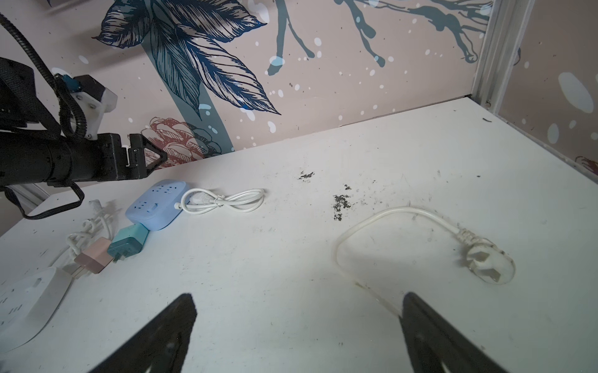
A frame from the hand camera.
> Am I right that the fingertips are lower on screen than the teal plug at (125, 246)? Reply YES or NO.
YES
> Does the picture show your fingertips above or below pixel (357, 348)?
above
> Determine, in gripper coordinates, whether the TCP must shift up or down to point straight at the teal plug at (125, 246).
down
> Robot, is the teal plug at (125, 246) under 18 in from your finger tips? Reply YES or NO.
YES
